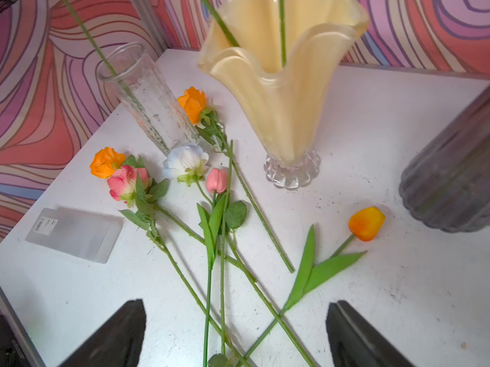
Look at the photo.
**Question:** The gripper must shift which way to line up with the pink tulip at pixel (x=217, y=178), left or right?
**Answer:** left

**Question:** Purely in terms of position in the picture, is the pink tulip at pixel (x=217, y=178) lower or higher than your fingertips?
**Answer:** higher

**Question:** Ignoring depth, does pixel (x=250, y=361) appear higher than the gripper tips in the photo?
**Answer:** no

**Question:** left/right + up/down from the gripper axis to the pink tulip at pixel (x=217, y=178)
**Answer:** left: 4.3 cm, down: 6.5 cm

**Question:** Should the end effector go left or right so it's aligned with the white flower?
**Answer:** left

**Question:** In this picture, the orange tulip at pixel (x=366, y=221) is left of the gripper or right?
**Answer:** right

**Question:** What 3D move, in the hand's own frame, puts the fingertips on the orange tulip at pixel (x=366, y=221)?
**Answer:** right: 16.4 cm, down: 7.5 cm, forward: 17.7 cm

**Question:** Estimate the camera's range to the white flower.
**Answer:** approximately 38.5 cm

